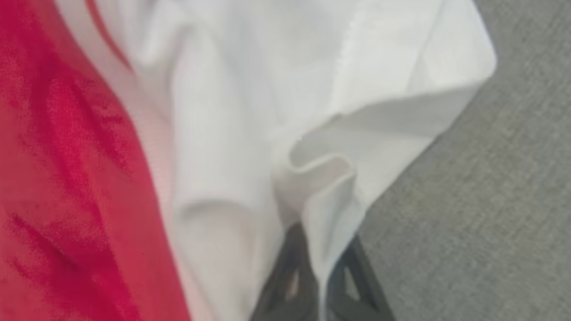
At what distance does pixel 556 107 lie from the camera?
0.123m

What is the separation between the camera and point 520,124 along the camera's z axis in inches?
4.81

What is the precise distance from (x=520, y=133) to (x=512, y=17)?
0.032 meters

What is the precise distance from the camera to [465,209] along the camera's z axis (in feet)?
0.389

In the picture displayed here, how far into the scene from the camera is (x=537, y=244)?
117 millimetres

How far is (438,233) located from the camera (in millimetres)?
118

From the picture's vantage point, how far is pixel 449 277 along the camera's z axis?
4.55 inches

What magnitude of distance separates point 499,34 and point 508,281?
65 millimetres

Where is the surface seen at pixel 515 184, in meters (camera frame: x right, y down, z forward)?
(0.058, 0.006, 0.120)

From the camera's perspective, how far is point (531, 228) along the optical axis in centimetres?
11.7

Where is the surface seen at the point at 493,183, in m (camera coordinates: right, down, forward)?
(0.052, 0.006, 0.120)

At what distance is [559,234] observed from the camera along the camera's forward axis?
117 mm

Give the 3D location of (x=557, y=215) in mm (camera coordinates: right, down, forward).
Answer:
(68, 14, 118)

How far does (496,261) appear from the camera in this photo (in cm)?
11.6
